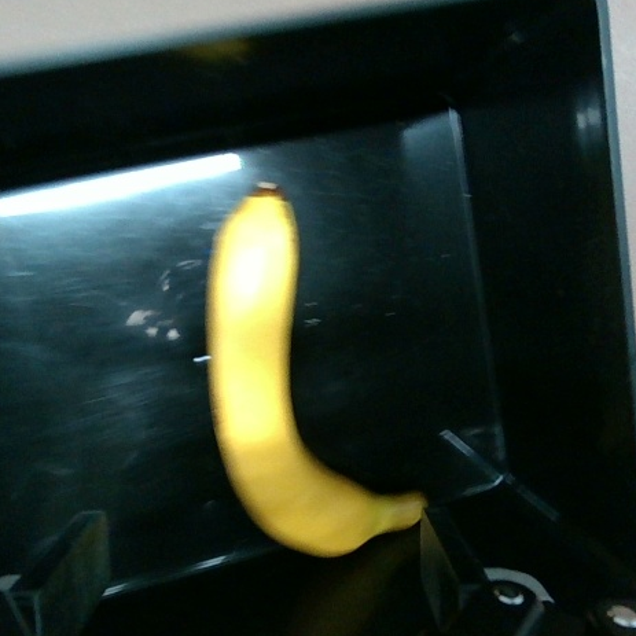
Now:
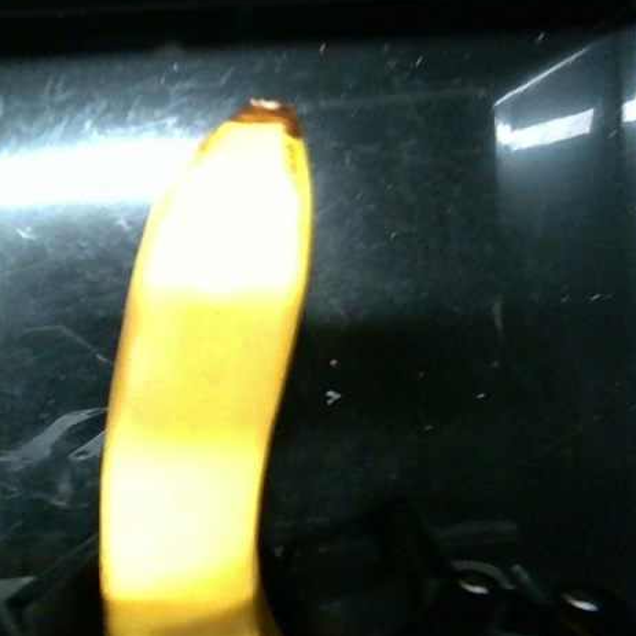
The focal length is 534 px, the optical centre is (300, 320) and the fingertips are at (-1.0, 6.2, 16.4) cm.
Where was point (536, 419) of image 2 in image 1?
[422, 323]
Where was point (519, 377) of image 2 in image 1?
[410, 301]
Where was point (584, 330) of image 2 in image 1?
[441, 273]
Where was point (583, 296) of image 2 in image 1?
[438, 255]
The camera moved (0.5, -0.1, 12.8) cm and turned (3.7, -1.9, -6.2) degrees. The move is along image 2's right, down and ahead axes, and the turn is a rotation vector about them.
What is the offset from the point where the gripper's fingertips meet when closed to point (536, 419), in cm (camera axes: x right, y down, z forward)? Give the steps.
In image 1: (422, 323)
Lens distortion: small
Without the rotation = (422, 323) rotated by (-3.7, 1.9, 6.2) degrees = (438, 372)
Parallax in x = 438 − 536 = -98 px
Pixels from centre = 438 − 300 = 138 px
Depth = (focal length × move right − pixels from centre × move ahead) ÷ parallax = (534 × 0.5 − 138 × 12.8) ÷ (-98) = (267 − 1766.4) ÷ (-98) = -1499.4 ÷ (-98) = 15.3 cm
Right of the camera = (x − centre x) × depth ÷ focal length = (536 − 300) × 15.3 ÷ 534 = 6.8 cm
Down from the camera = (y − centre y) × depth ÷ focal length = (419 − 320) × 15.3 ÷ 534 = 2.8 cm
From the fingertips = (right, down, depth) − fingertips = (6.8, 2.8, 15.3) − (-1.0, 6.2, 16.4) = (7.8, -3.4, -1.1) cm
Between the fingers? no
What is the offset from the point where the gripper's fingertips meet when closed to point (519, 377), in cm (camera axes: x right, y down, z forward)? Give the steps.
In image 1: (410, 301)
Lens distortion: small
Without the rotation = (410, 301) rotated by (-3.7, 1.9, 6.2) degrees = (428, 348)
Parallax in x = 428 − 519 = -91 px
Pixels from centre = 428 − 300 = 128 px
Depth = (focal length × move right − pixels from centre × move ahead) ÷ parallax = (534 × 0.5 − 128 × 12.8) ÷ (-91) = (267 − 1638.4) ÷ (-91) = -1371.4 ÷ (-91) = 15.1 cm
Right of the camera = (x − centre x) × depth ÷ focal length = (519 − 300) × 15.1 ÷ 534 = 6.2 cm
Down from the camera = (y − centre y) × depth ÷ focal length = (377 − 320) × 15.1 ÷ 534 = 1.6 cm
From the fingertips = (right, down, depth) − fingertips = (6.2, 1.6, 15.1) − (-1.0, 6.2, 16.4) = (7.2, -4.6, -1.3) cm
Between the fingers? no
